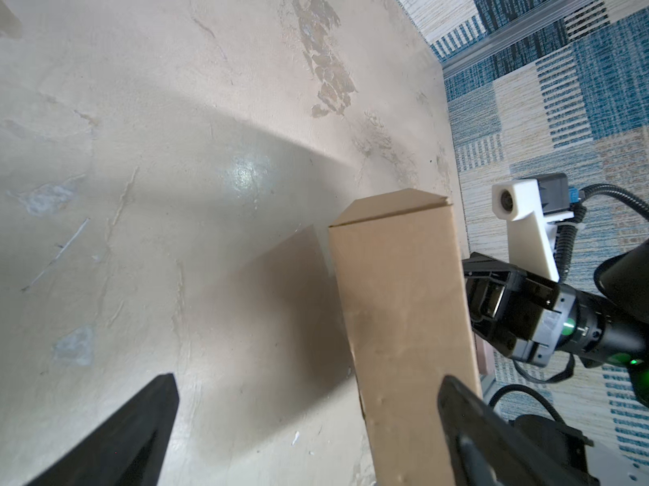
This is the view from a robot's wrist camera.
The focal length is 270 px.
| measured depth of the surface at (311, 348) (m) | 0.243 |
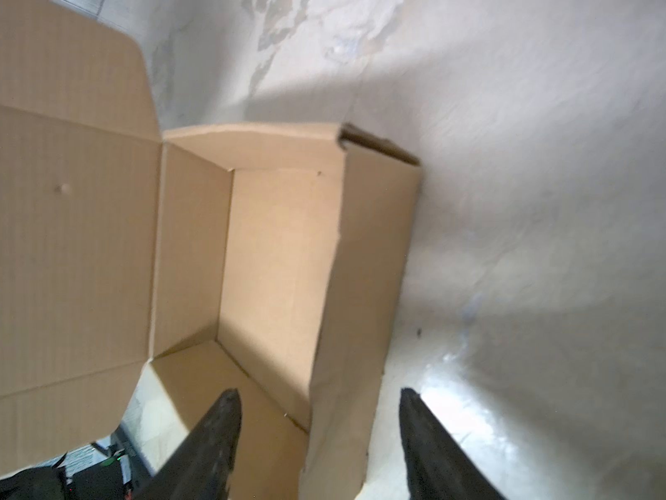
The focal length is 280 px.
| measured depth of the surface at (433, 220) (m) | 0.120 |
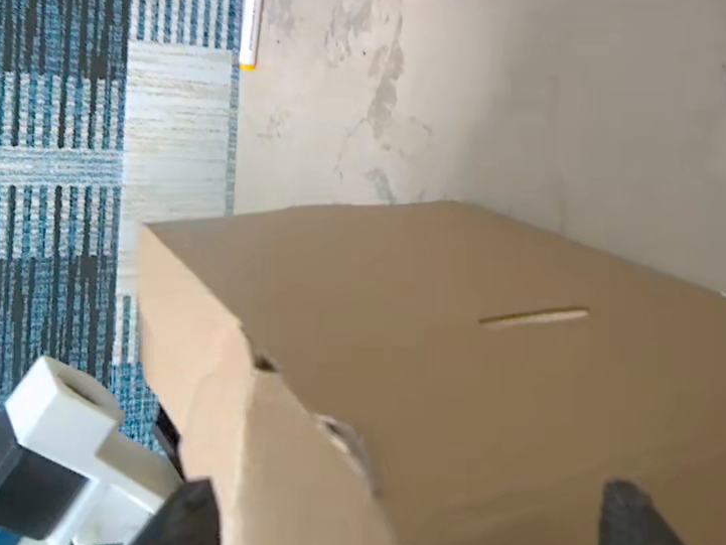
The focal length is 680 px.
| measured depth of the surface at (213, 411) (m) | 0.182 |
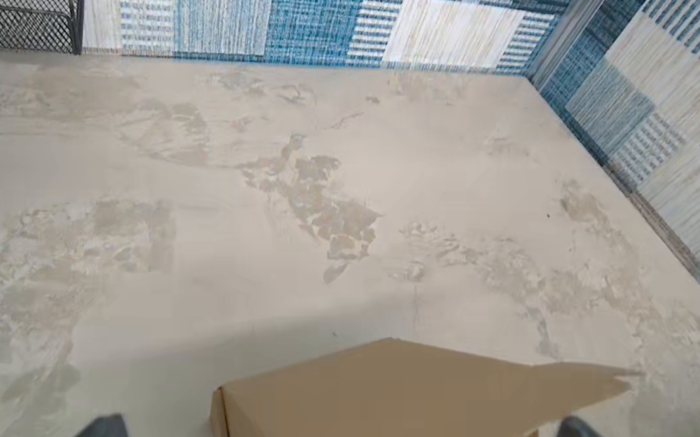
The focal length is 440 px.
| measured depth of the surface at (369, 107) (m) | 0.656 |
